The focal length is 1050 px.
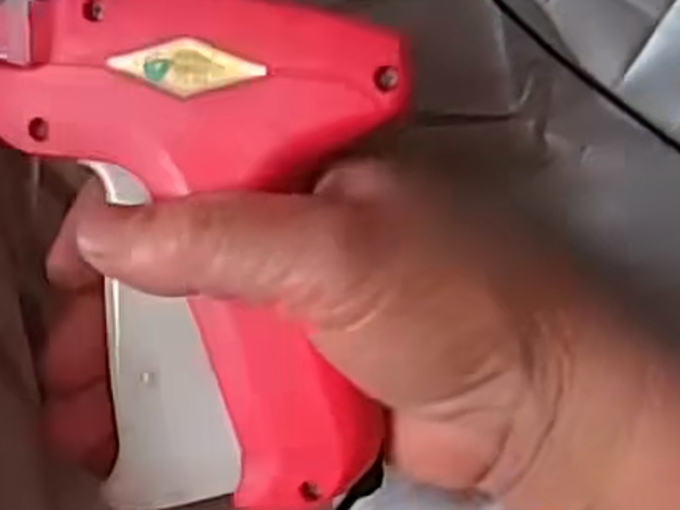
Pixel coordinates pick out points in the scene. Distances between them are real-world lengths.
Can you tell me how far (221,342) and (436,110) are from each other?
0.275 feet

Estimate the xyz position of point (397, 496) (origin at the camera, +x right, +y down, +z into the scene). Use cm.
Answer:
(1.6, 6.6, 28.5)

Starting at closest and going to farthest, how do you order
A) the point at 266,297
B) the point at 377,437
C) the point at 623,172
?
the point at 266,297 → the point at 377,437 → the point at 623,172

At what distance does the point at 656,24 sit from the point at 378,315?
11.9 cm

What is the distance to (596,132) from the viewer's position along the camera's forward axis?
0.925 feet

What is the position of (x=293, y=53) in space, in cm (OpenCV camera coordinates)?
(-1.0, -4.4, 22.8)

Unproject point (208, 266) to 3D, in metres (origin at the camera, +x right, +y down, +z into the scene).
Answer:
(-0.028, 0.002, 0.219)

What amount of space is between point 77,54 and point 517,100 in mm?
116

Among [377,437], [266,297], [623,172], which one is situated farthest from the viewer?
[623,172]

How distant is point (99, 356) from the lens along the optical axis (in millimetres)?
251

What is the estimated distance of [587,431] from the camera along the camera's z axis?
8.77 inches

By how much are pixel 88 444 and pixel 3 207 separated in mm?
73

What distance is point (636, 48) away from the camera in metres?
0.279

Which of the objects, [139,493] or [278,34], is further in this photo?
[139,493]

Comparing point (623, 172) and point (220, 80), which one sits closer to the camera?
point (220, 80)

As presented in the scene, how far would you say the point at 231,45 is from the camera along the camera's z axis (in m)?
0.231

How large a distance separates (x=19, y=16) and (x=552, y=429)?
0.499 feet

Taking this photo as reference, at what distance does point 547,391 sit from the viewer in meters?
0.221

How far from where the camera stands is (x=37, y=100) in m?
0.243

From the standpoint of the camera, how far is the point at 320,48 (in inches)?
8.98

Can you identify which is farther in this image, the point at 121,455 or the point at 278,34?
the point at 121,455

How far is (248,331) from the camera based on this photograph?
0.244m

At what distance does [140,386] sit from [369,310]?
2.73 inches
